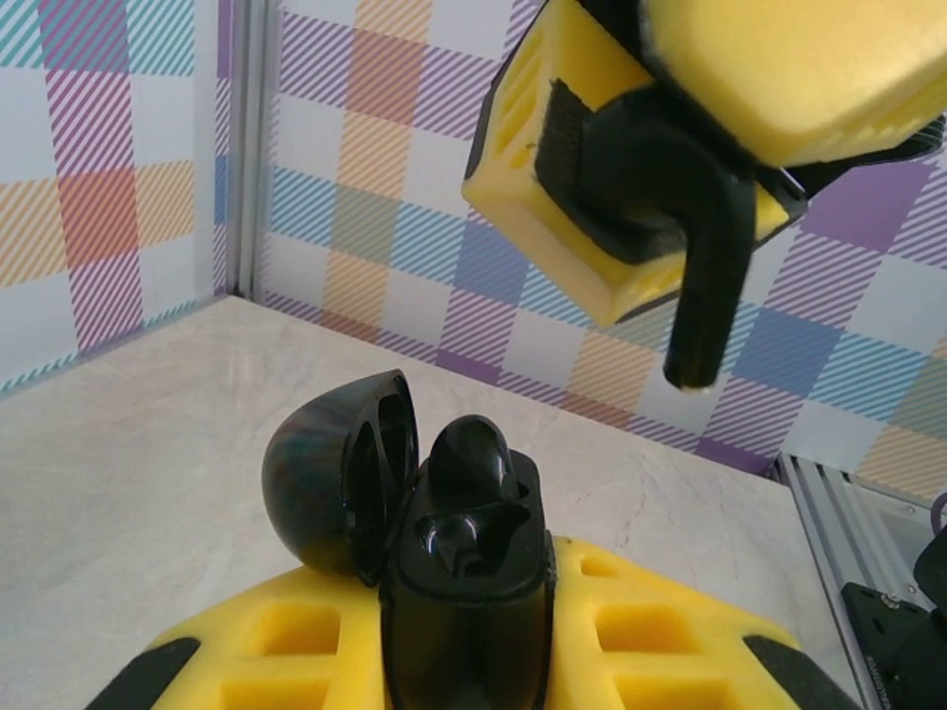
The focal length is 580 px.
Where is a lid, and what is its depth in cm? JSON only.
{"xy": [341, 462], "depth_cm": 6.6}
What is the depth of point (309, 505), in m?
0.066
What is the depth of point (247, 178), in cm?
73.6
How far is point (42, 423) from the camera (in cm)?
47.3
